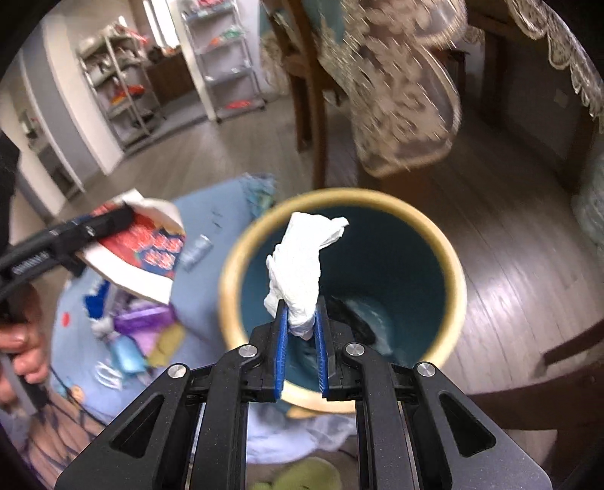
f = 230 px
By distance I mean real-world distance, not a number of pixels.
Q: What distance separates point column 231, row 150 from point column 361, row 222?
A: 94.5 centimeters.
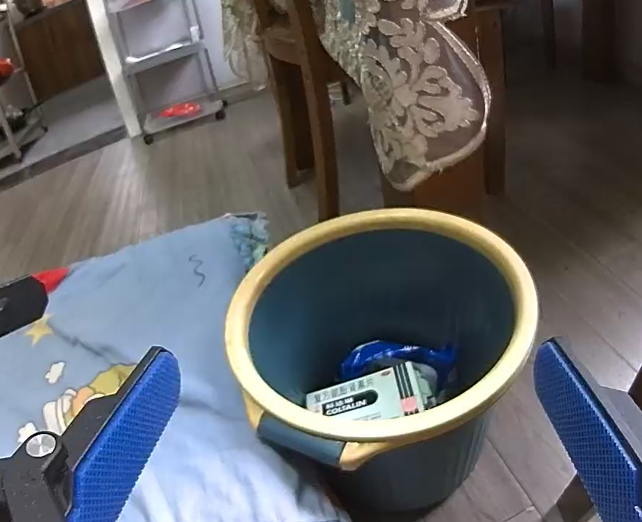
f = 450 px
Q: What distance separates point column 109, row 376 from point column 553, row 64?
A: 182.0 centimeters.
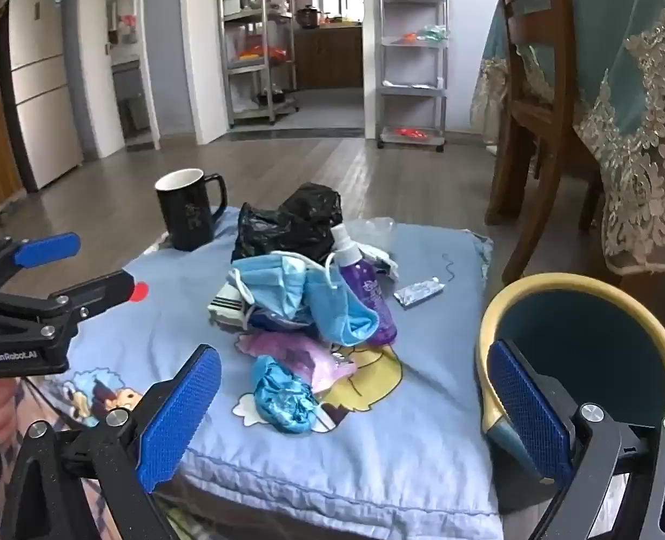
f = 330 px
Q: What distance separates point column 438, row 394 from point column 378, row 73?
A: 166.7 centimeters.
